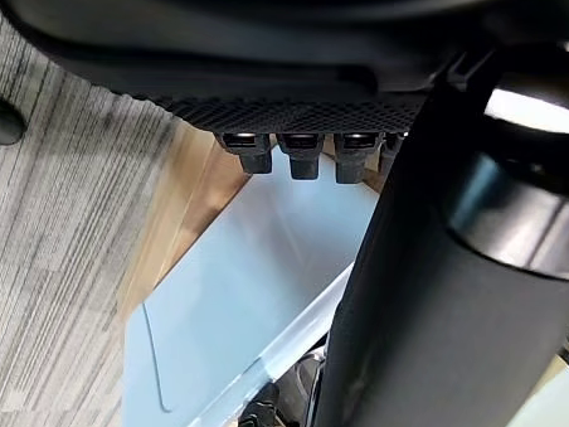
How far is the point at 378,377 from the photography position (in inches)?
2.68

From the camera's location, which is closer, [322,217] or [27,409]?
[322,217]

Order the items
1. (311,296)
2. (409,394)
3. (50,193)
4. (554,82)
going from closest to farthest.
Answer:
(554,82) < (409,394) < (311,296) < (50,193)

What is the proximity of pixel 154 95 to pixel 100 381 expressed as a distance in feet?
3.56

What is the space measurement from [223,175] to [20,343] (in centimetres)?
59.9

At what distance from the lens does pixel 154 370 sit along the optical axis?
20.73 inches

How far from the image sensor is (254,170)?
0.565ft

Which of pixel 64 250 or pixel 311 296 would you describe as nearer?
pixel 311 296

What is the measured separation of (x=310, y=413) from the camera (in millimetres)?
101

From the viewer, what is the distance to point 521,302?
5.2cm

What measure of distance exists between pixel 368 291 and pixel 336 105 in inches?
1.42

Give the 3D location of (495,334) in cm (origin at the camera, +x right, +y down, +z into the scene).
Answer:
(3.3, 1.9, 5.5)

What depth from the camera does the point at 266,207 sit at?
1.646 feet

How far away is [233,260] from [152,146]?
294 millimetres

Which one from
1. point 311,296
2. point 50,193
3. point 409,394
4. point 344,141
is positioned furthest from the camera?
point 50,193

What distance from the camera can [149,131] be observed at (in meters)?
0.67

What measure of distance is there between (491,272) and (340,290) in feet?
0.95

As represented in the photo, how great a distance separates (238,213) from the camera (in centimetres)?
54.9

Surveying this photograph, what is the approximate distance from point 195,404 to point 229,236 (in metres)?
0.21

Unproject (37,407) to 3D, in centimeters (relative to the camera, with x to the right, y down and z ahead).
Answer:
(-56.3, 44.5, 95.5)

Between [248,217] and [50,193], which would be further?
[50,193]

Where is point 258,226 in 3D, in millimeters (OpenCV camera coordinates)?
(-32, 16, 496)

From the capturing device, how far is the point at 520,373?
0.06 metres
